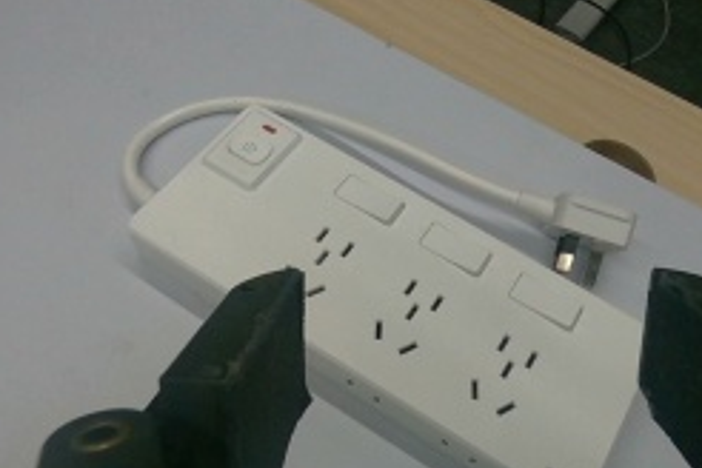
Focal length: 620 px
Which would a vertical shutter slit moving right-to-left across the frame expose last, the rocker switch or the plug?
The rocker switch.
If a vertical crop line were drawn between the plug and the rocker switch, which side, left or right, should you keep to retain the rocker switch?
Left.
